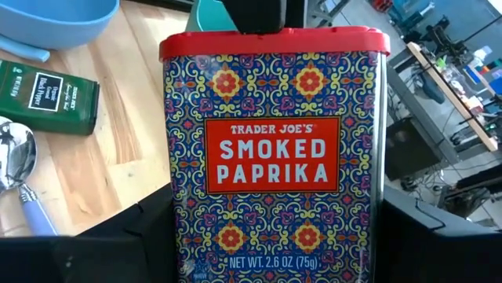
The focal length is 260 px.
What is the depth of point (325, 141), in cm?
7.1
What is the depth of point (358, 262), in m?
0.074
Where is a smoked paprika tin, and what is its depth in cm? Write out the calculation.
Position in the image: (274, 102)
Opposite edges: (169, 155), (383, 154)
Size in pixels = √((383 - 169)² + (155 - 154)²) = 214 px
Actual size ≈ 6.0 cm
Distance = focal length · actual size / size in pixels = 260 · 6.0 / 214 = 7.3 cm
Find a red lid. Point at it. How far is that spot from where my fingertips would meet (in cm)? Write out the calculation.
Where the fingertips would meet: at (275, 183), depth ≈ 10.9 cm
Red lid: at (353, 38), depth ≈ 6.6 cm
Forward = object depth - fingertip depth = 6.6 - 10.9 = -4.3 cm
Right of the fingertips ≈ 1.6 cm
Down from the fingertips ≈ -4.5 cm
Distance = √(forward² + right² + down²) = √((-4.3)² + 1.6² + (-4.5)²) = 6.4 cm
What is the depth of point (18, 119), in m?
0.228
